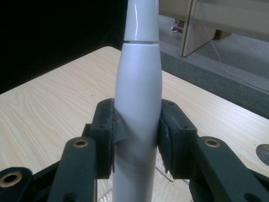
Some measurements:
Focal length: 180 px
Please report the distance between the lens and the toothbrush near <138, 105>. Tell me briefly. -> Looking through the camera, the toothbrush near <138, 105> is about 8.6 centimetres away.
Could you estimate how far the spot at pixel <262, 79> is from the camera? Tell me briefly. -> Along the camera's viewing axis, the spot at pixel <262, 79> is 156.5 centimetres out.
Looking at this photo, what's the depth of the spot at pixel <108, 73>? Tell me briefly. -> The spot at pixel <108, 73> appears at a camera distance of 52.3 centimetres.
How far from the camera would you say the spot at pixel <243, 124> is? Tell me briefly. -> The distance from the camera to the spot at pixel <243, 124> is 39.1 centimetres.
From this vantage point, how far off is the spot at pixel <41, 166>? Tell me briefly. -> The range from the camera to the spot at pixel <41, 166> is 31.4 centimetres.
